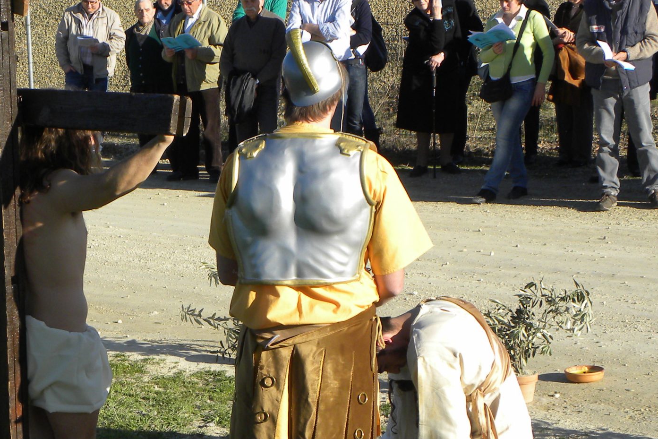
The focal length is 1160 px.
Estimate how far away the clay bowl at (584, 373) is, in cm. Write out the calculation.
Edge pixels: (564, 374), (604, 373)
Physical size: about 20.9 cm
Size in pixels = sqrt((604 - 564)^2 + (374 - 373)^2) = 40 px
Depth = focal length * physical size / size in pixels = 1160 * 20.9 / 40 = 606.1 cm
